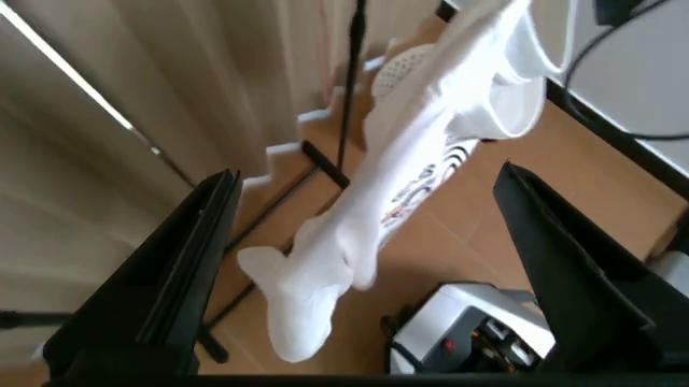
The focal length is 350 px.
Tell me the distance from the viewpoint to the spot at pixel [211, 28]. (in metres)
=> about 0.747 meters
How far is the spot at pixel [495, 329] from me, looking through this camera in metres?
=> about 1.078 meters
How far is the spot at pixel [178, 43] away from the spot at pixel [419, 280] in metres?
=> about 1.058 meters
